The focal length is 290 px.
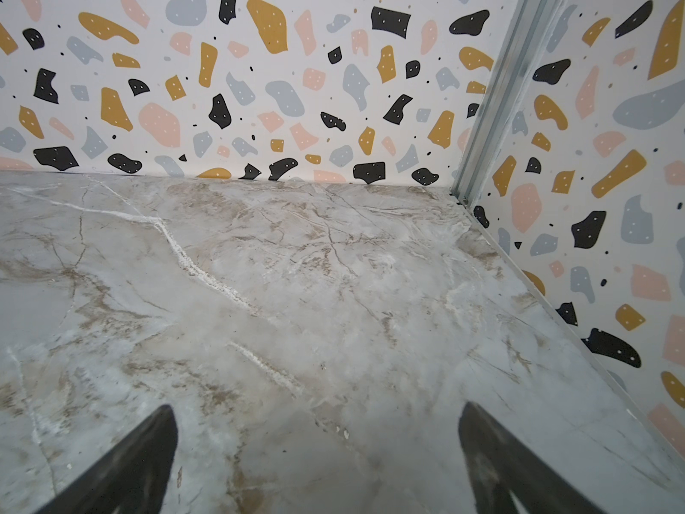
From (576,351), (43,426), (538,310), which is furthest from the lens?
(538,310)

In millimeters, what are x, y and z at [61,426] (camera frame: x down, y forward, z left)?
(97, 163, 172)

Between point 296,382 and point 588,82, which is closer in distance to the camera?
point 296,382

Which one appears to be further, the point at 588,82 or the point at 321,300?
the point at 588,82

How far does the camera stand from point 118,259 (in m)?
0.272

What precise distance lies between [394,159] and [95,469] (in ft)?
1.622

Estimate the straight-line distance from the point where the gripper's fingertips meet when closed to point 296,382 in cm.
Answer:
12.0

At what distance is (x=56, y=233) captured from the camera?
0.289 m

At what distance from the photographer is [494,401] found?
220 millimetres

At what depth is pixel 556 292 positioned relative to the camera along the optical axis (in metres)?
0.376

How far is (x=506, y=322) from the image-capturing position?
28.1 centimetres

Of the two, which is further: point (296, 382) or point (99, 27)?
point (99, 27)

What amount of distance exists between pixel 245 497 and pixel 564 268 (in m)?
0.396

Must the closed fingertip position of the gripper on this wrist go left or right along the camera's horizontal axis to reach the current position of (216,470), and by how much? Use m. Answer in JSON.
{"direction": "left", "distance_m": 0.063}

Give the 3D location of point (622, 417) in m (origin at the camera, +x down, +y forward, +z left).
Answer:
(0.108, 0.227, -0.200)

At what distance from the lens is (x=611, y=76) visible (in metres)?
0.326

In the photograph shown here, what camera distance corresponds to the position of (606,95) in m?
0.330

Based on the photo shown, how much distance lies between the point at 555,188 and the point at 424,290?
228mm

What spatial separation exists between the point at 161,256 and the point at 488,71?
0.495m

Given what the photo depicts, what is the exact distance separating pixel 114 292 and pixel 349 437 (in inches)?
8.99

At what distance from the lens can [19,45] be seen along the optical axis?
33.4 centimetres

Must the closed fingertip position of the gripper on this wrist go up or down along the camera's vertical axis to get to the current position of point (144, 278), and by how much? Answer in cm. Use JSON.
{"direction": "up", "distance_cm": 3.1}

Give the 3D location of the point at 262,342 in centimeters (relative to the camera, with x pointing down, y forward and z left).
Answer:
(6.4, 22.7, 6.5)

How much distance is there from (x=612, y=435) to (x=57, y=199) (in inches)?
23.09

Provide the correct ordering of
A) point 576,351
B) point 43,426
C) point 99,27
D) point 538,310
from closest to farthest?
point 43,426 < point 576,351 < point 538,310 < point 99,27

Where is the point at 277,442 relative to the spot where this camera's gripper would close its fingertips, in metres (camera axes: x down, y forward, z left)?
(0.058, 0.083, 0.032)

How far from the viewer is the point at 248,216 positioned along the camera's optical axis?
35.9cm
